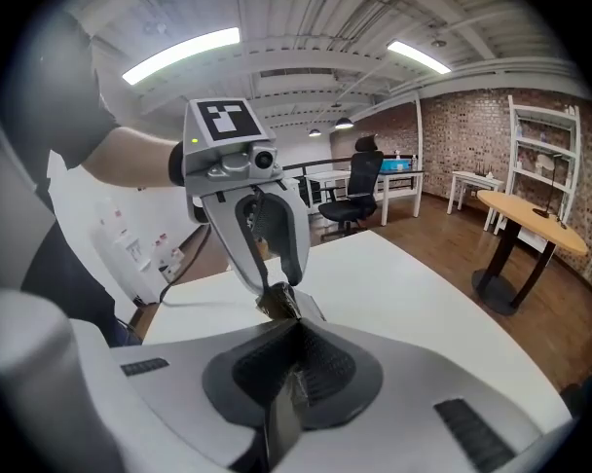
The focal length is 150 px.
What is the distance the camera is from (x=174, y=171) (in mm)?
161

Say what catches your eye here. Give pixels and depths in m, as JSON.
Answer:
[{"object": "bag", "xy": [280, 304], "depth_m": 0.107}]

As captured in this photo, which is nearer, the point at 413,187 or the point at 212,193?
the point at 212,193

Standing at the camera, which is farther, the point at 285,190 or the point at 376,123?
the point at 376,123

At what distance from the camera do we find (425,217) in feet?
6.601

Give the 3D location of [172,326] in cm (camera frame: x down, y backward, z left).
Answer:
(18.5, -22.2, 25.8)

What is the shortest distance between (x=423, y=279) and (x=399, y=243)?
5.643 feet

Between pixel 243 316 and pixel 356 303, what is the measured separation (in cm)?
20.1

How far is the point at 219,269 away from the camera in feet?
5.896

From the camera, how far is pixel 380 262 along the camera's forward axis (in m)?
0.295

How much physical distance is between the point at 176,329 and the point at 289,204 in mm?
326

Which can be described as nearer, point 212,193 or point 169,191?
point 212,193

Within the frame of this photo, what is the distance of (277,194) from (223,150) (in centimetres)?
6.9

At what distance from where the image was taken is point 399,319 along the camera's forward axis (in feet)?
0.573

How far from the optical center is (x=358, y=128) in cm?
463.7

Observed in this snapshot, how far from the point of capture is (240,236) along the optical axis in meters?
0.113

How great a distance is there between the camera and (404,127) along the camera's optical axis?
9.448ft

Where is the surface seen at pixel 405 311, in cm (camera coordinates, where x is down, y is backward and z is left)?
(11.8, -18.3, -17.3)
